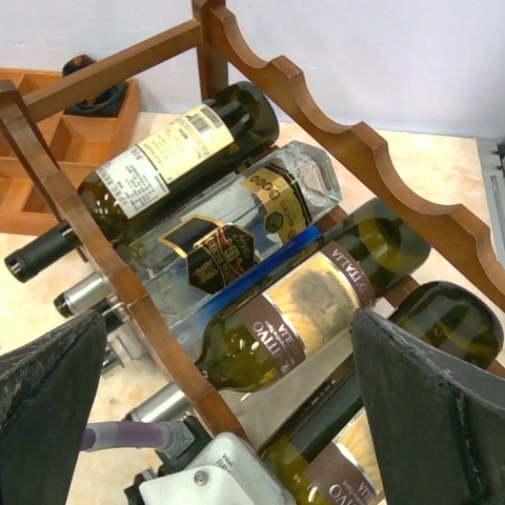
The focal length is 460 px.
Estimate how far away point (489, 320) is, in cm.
33.8
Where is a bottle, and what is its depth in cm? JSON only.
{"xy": [133, 192], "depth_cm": 41.6}
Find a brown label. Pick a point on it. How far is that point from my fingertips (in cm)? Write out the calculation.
Where the fingertips would meet: pixel (228, 318), depth ~ 14.9 cm
Brown label: pixel (268, 183), depth ~ 39.5 cm
Ahead = object depth - fingertip depth = 39.5 - 14.9 = 24.6 cm
Right of the fingertips ~ 2.8 cm
Down from the fingertips ~ -8.3 cm
Total distance = sqrt(ahead**2 + right**2 + down**2) = sqrt(24.6**2 + 2.8**2 + (-8.3)**2) = 26.1 cm
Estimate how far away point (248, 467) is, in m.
0.185
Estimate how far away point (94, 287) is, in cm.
53.4
